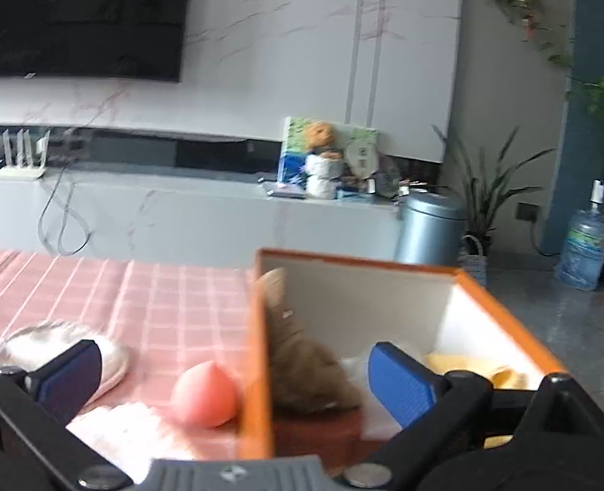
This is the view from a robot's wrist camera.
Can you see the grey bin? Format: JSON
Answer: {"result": true}
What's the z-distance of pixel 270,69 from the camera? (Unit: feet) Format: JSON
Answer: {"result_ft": 5.7}
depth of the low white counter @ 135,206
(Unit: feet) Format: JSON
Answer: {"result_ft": 5.1}
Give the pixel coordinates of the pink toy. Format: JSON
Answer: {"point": [205, 397]}
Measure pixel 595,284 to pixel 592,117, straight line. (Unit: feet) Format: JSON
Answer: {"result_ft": 3.0}
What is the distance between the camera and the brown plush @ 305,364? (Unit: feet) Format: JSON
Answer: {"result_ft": 1.0}
